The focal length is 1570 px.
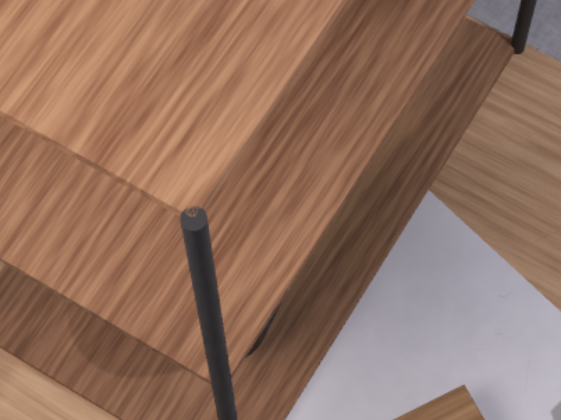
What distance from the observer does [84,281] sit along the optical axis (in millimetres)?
838

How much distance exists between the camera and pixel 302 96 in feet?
2.889

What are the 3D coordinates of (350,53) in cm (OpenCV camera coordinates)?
(3.9, -8.9, 89.1)

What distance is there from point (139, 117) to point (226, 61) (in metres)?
0.042

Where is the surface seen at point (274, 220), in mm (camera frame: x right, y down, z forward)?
(-3, 6, 851)

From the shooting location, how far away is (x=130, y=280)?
838 millimetres

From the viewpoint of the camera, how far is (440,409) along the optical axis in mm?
1005

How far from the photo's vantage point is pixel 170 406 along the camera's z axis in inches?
40.96

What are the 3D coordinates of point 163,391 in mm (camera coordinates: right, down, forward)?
(-78, 121, 1045)

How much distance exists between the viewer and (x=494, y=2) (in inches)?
88.99

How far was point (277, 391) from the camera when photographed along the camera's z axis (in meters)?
1.043

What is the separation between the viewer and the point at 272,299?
2.731 ft

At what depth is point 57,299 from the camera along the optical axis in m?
1.072
